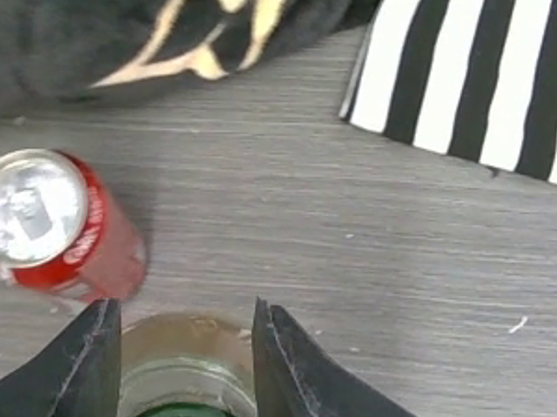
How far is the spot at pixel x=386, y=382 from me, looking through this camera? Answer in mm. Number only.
401
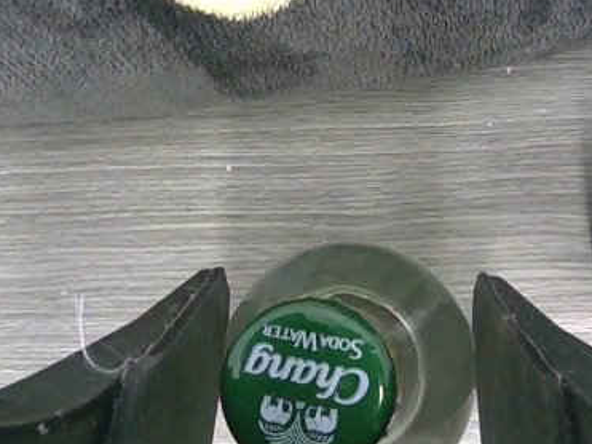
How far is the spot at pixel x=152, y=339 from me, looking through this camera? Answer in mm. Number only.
104
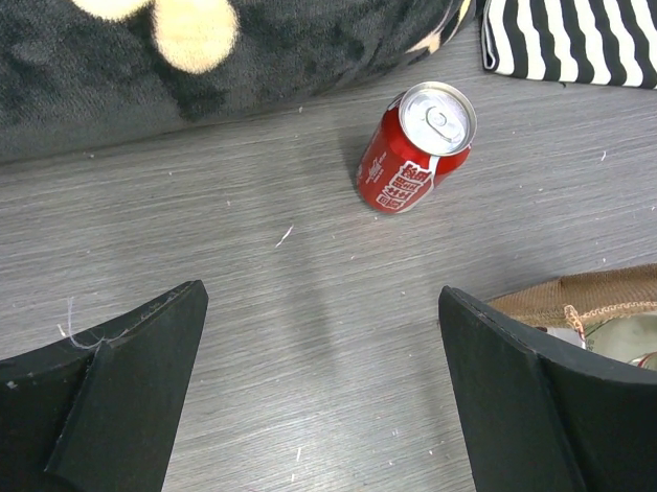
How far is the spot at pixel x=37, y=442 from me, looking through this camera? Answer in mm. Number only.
63
